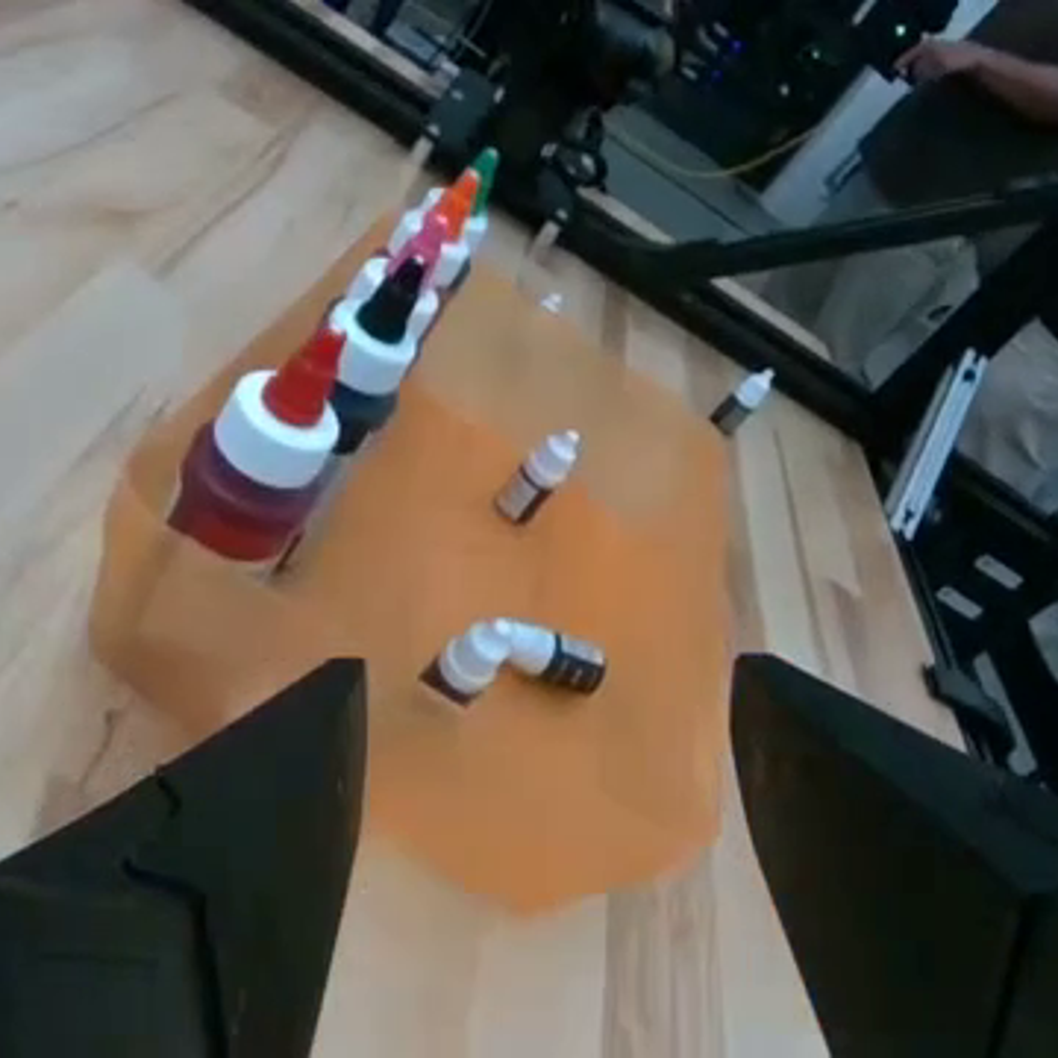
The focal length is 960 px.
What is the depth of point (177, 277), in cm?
42.0
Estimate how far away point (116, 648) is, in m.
0.262
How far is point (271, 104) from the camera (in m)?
0.608
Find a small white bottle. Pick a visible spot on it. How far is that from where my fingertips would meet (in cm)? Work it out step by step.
Where the fingertips would meet: at (559, 704), depth ≈ 11.0 cm
Small white bottle: at (545, 468), depth ≈ 41.1 cm
Forward = object depth − fingertip depth = 41.1 − 11.0 = 30.1 cm
Right of the fingertips ≈ 2.2 cm
Down from the fingertips ≈ -4.9 cm
Distance = √(forward² + right² + down²) = √(30.1² + 2.2² + (-4.9)²) = 30.6 cm
